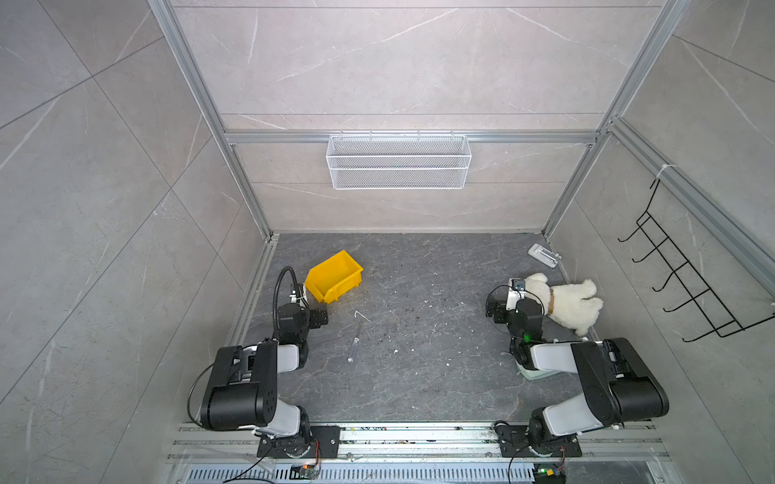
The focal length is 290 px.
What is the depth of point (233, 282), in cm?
103.3
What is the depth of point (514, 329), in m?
0.780
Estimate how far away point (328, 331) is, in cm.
95.1
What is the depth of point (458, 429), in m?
0.781
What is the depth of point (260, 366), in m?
0.476
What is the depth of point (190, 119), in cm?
81.7
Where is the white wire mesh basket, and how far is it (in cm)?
(371, 165), 102.9 cm
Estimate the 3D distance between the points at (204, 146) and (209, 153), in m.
0.035
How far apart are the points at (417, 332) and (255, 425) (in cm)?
57.9
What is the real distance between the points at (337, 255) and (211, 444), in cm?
63.3
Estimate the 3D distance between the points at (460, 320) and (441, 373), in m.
0.190
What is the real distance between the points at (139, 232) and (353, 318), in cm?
59.9
